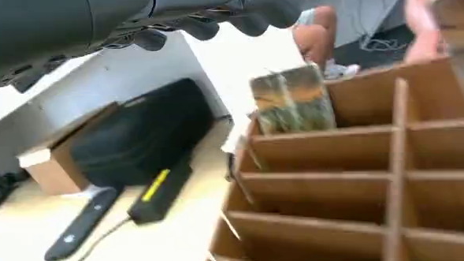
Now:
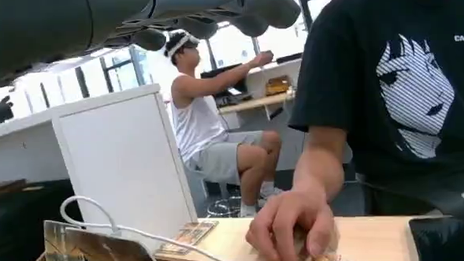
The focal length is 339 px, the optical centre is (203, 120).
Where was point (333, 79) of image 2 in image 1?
out of view
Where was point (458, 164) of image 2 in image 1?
out of view
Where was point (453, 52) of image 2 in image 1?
out of view
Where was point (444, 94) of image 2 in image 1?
out of view
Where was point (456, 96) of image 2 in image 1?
out of view
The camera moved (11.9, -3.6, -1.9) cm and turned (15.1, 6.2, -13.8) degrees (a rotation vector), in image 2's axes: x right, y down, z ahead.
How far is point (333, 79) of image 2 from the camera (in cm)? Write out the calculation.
Match in image 1: out of view, so can't triangulate
Depth ~ 62.9 cm
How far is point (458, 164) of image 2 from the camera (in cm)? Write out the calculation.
Match in image 1: out of view, so can't triangulate
Depth ~ 60.4 cm
